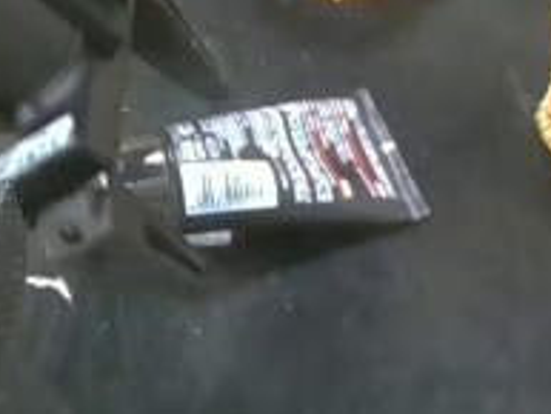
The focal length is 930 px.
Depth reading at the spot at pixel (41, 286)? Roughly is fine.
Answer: around 389 mm
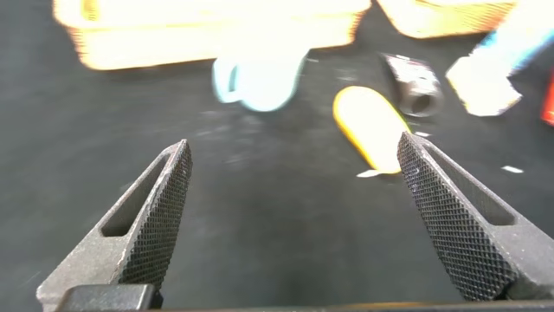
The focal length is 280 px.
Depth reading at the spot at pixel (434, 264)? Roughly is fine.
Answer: around 301 mm
